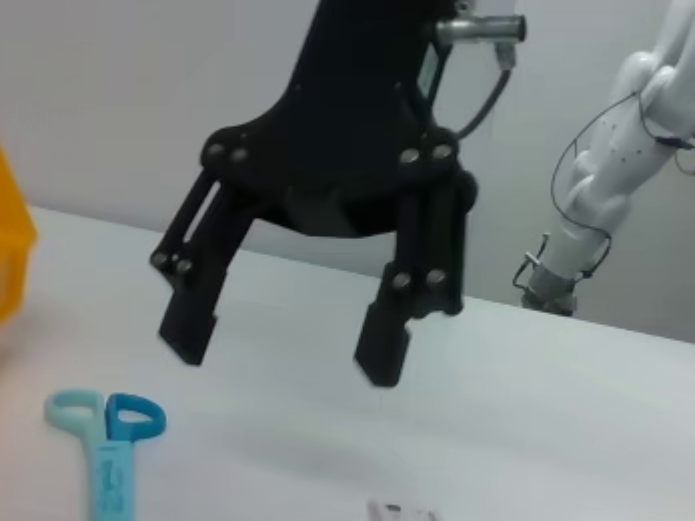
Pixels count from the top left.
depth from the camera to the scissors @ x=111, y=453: 0.49 metres
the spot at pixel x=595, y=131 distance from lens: 2.08 metres
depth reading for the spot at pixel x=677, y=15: 2.20 metres
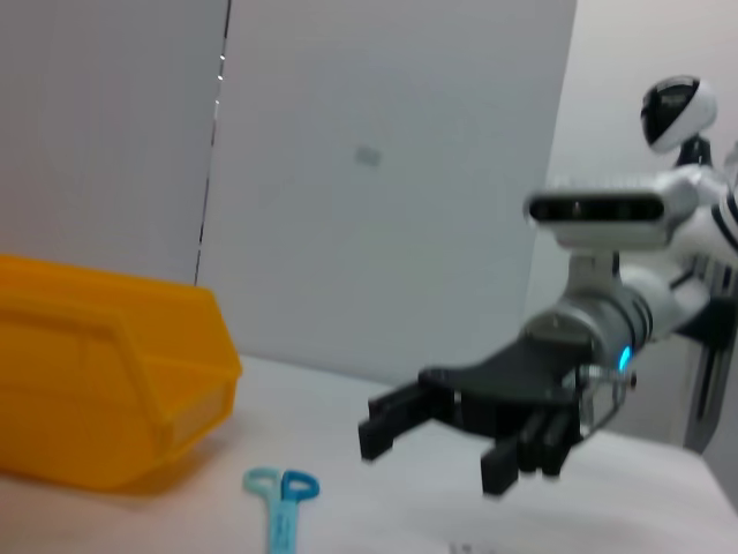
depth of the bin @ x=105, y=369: 0.43 metres
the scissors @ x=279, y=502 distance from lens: 0.45 metres
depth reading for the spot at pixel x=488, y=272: 0.81 metres
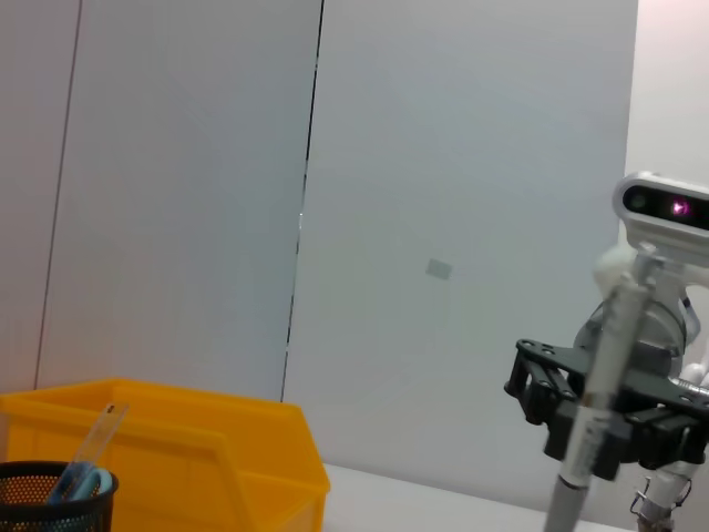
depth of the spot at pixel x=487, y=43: 0.86 metres
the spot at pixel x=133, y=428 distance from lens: 0.47 metres
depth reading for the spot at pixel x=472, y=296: 0.84 metres
